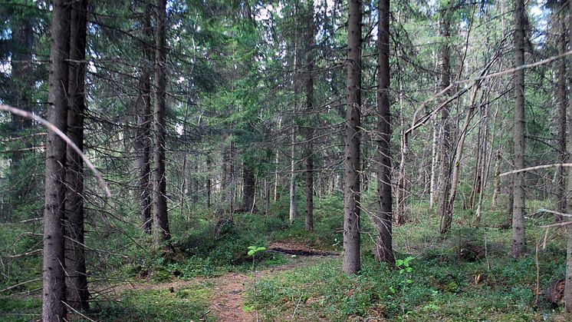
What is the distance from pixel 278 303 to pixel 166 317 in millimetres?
2207

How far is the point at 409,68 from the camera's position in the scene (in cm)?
1048

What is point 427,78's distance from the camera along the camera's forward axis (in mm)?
9148

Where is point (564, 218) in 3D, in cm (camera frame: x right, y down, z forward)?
(794, 164, 950)

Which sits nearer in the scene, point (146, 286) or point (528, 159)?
point (146, 286)

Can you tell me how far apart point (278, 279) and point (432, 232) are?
19.6 feet

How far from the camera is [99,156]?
207 inches

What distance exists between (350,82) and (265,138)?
463cm

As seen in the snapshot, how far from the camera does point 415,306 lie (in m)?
6.42

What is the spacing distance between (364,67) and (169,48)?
5848 mm

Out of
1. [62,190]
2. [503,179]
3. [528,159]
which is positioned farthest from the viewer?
[503,179]

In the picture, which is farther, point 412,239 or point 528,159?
point 528,159

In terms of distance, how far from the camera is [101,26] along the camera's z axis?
213 inches

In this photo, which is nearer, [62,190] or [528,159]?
[62,190]

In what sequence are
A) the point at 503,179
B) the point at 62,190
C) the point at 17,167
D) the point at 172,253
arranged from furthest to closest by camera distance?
the point at 503,179, the point at 172,253, the point at 17,167, the point at 62,190

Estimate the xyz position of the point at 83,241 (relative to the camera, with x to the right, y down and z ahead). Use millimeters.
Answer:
(-3185, 1264, 5238)

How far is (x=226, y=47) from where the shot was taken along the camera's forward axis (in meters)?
18.5

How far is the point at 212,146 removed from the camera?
54.3ft

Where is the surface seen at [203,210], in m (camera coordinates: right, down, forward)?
(-4.42, 2.67, 17.89)

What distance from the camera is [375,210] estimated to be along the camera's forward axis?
8430 millimetres

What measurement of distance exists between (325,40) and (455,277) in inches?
273

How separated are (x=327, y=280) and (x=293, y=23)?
7414 millimetres

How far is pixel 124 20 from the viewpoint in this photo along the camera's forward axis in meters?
6.44
